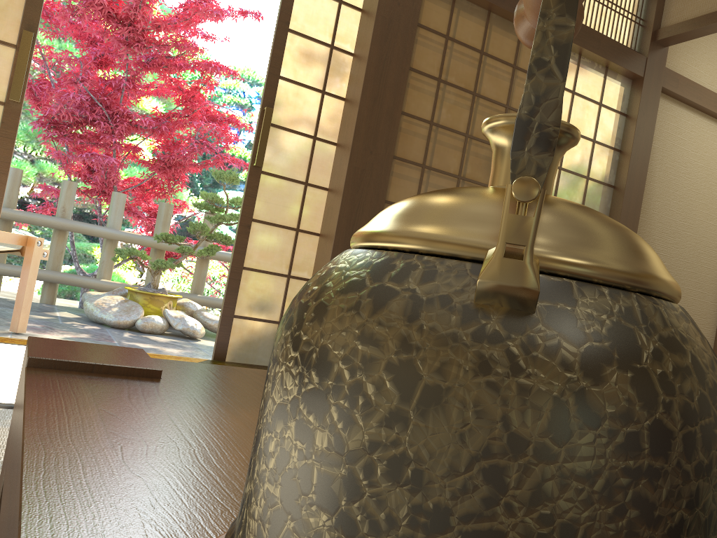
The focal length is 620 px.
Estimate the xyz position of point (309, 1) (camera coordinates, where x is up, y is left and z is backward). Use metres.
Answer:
(1.40, 0.26, -3.25)

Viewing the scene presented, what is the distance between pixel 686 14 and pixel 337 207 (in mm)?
2762

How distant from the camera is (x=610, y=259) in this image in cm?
19

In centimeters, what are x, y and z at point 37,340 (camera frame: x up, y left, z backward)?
(-8, 36, -70)

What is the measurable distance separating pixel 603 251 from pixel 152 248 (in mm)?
5615

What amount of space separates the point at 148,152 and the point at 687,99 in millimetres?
6953

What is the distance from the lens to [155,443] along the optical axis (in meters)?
0.44

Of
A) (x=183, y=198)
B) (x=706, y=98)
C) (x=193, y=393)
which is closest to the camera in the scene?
(x=193, y=393)

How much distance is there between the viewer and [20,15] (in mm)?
2648

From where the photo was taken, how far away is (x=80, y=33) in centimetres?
640

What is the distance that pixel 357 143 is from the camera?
320 cm

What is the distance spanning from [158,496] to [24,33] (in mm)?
2836

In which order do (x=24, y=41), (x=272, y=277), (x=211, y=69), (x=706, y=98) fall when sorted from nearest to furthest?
(x=24, y=41)
(x=272, y=277)
(x=706, y=98)
(x=211, y=69)

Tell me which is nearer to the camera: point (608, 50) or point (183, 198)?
point (608, 50)

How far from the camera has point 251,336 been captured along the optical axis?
10.5 feet

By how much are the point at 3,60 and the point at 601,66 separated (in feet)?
11.4

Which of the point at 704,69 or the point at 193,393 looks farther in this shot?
the point at 704,69

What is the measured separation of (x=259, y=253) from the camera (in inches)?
126

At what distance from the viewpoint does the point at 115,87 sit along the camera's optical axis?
18.3ft

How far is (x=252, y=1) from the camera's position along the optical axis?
9348 mm

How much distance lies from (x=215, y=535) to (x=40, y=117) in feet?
19.7

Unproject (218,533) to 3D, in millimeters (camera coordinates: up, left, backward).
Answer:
(-133, 70, -312)

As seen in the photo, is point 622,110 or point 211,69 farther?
point 211,69
